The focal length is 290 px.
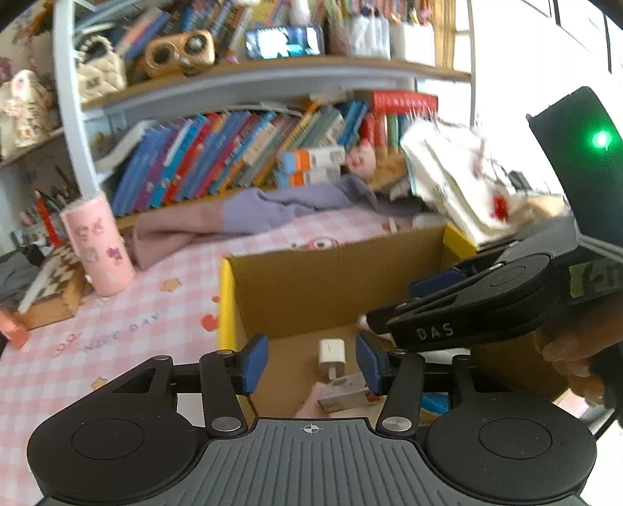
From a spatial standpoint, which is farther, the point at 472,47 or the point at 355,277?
the point at 472,47

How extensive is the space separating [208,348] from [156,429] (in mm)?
283

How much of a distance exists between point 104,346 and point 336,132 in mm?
637

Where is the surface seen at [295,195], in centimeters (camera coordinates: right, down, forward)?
(-3.7, -14.9, 58.3)

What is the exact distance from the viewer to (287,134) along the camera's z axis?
23.98 inches

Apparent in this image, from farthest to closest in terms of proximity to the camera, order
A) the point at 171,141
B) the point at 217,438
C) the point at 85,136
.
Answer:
1. the point at 171,141
2. the point at 85,136
3. the point at 217,438

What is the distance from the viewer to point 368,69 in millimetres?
563

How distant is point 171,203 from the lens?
0.607 m

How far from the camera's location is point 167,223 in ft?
1.625

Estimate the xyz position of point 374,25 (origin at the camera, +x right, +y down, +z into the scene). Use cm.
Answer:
(12.5, -49.4, 43.1)

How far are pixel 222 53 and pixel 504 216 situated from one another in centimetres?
63.9

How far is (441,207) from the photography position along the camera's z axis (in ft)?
1.509

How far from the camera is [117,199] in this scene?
55.6 centimetres

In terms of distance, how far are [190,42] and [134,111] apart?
33.2 centimetres

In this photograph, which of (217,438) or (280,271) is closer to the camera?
(217,438)

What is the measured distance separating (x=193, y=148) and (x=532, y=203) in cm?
67.2

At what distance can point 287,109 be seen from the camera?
580mm

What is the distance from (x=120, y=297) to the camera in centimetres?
40.0

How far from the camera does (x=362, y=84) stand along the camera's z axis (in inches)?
27.29

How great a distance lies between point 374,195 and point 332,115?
22.3 centimetres

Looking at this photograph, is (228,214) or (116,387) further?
(228,214)

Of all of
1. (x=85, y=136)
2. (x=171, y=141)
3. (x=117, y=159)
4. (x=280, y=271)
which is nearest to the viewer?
(x=280, y=271)

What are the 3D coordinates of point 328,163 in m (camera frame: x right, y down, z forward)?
(0.033, -0.231, 0.613)
